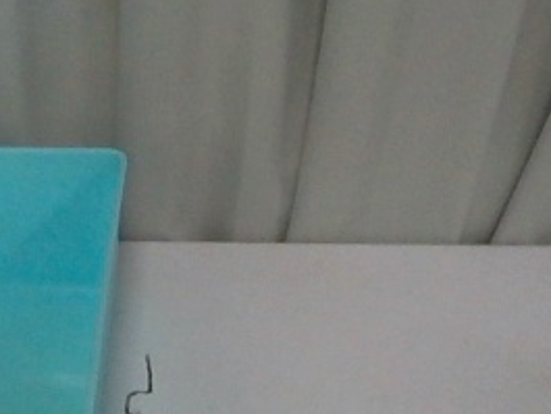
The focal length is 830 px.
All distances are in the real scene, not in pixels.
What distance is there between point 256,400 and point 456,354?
0.445 feet

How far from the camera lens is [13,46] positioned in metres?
0.51

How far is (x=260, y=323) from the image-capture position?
0.54 m

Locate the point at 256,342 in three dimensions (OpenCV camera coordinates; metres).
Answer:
(-0.013, 0.084, 0.520)

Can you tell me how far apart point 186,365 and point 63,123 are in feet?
0.61

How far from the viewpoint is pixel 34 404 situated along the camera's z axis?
444mm

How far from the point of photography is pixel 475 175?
604mm

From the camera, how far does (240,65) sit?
541mm

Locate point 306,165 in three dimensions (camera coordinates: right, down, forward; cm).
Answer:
(2.0, -2.8, 58.3)

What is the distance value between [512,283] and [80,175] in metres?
0.31

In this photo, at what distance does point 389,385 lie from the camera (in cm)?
50.1

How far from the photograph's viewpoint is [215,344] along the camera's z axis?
515mm

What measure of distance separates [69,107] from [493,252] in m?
0.33

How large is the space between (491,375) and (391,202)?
0.478 feet

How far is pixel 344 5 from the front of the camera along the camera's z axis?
1.687 feet

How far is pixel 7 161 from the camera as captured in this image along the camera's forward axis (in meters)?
0.49

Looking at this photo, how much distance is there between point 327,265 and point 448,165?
10.7cm

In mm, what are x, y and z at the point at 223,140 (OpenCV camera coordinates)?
(-37, -45, 571)
